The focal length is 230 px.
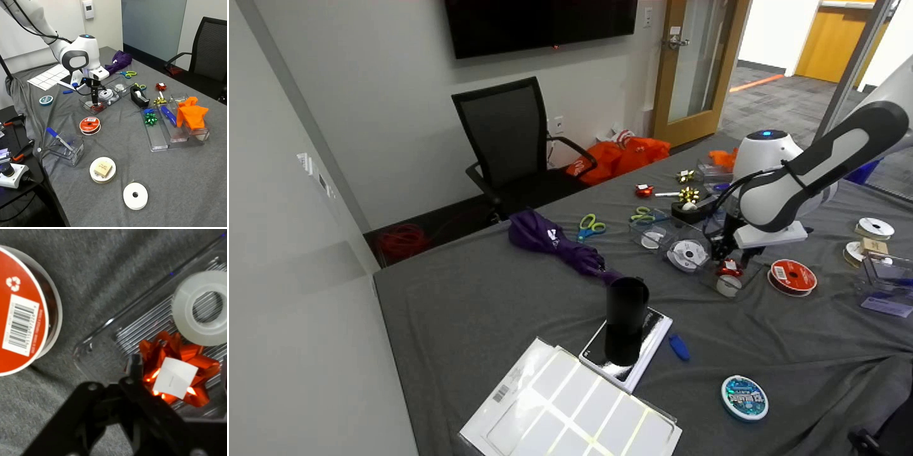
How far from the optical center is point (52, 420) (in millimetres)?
95

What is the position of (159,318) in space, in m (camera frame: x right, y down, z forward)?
(0.036, -0.019, 0.178)

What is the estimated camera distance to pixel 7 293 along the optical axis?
172mm

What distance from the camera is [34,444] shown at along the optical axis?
0.084 m

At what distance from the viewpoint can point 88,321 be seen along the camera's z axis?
0.192 m

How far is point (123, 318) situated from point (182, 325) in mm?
48

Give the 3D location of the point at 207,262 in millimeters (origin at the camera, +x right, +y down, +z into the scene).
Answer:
(68, -58, 160)

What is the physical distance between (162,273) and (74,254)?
0.067 m

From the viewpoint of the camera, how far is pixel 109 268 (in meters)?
0.176

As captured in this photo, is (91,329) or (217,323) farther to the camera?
(91,329)

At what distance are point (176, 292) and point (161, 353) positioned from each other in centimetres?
4.6

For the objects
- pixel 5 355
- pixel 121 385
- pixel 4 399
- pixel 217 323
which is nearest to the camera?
pixel 121 385

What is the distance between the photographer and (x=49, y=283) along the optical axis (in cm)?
18.6

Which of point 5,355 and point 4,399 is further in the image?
point 4,399

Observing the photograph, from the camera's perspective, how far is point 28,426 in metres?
0.239

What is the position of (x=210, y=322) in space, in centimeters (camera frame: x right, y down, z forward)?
(7.2, -1.5, 16.6)

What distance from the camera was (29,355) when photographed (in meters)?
0.183

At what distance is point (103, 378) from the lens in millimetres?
205

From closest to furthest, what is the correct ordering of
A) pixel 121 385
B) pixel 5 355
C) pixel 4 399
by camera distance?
pixel 121 385 → pixel 5 355 → pixel 4 399

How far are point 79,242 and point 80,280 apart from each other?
0.027 meters

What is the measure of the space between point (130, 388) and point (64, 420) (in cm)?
3.6

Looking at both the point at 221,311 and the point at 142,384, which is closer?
the point at 142,384

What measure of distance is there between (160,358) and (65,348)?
85 mm
